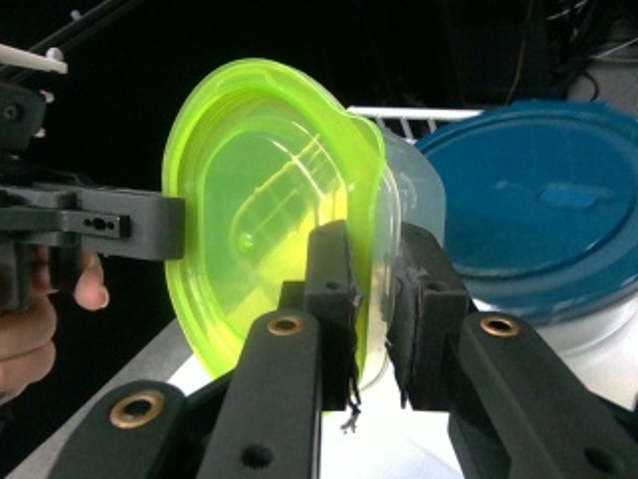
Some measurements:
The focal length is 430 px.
Quick one: depth of the dark blue lid at x=561, y=188? I need it in mm. No need to be exact. Spell it out.
Answer: one hundred ninety-six millimetres
Quick one: depth of the tub at x=262, y=200? I need it in mm. No need to be exact. Spell it out.
Answer: one hundred thirty-four millimetres
Quick one: depth of the spot at pixel x=146, y=88? I need it in mm. No need to be exact. Spell it out.
Answer: one thousand sixty-six millimetres
